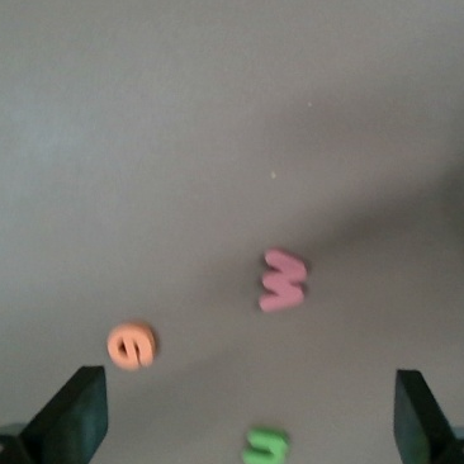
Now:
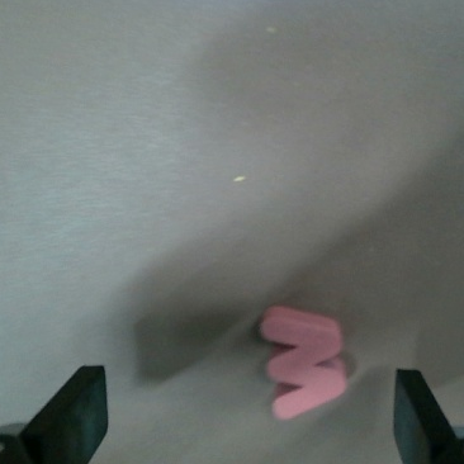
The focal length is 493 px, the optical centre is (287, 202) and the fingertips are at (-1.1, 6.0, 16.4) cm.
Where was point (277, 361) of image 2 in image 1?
[268, 277]
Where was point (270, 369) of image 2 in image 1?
[263, 281]
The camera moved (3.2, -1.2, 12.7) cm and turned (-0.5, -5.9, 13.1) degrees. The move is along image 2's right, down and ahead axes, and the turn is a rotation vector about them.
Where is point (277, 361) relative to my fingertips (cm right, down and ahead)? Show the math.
In image 1: (268, 277)
Lens distortion: small
Without the rotation = (268, 277) rotated by (0.5, 5.9, -13.1) degrees = (335, 269)
Shift in y = 269 − 361 = -92 px
Pixels from centre = 269 − 202 = 67 px
Depth = (focal length × move down − pixels from centre × move ahead) ÷ shift = (493 × (-1.2) − 67 × 12.7) ÷ (-92) = (-591.6 − 850.9) ÷ (-92) = -1442.5 ÷ (-92) = 15.7 cm
Right of the camera = (x − centre x) × depth ÷ focal length = (277 − 287) × 15.7 ÷ 493 = -0.3 cm
Down from the camera = (y − centre y) × depth ÷ focal length = (361 − 202) × 15.7 ÷ 493 = 5.1 cm
Offset = (right, down, depth) − fingertips = (-0.3, 5.1, 15.7) − (-1.1, 6.0, 16.4) = (0.8, -0.9, -0.7) cm
Would the fingertips close on that exact spot? yes
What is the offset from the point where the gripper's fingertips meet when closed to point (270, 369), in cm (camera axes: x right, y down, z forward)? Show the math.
In image 1: (263, 281)
Lens distortion: small
Without the rotation = (263, 281) rotated by (0.5, 5.9, -13.1) degrees = (331, 274)
Shift in y = 274 − 369 = -95 px
Pixels from centre = 274 − 202 = 72 px
Depth = (focal length × move down − pixels from centre × move ahead) ÷ shift = (493 × (-1.2) − 72 × 12.7) ÷ (-95) = (-591.6 − 914.4) ÷ (-95) = -1506 ÷ (-95) = 15.9 cm
Right of the camera = (x − centre x) × depth ÷ focal length = (270 − 287) × 15.9 ÷ 493 = -0.5 cm
Down from the camera = (y − centre y) × depth ÷ focal length = (369 − 202) × 15.9 ÷ 493 = 5.4 cm
Offset = (right, down, depth) − fingertips = (-0.5, 5.4, 15.9) − (-1.1, 6.0, 16.4) = (0.6, -0.6, -0.5) cm
Would the fingertips close on that exact spot? yes
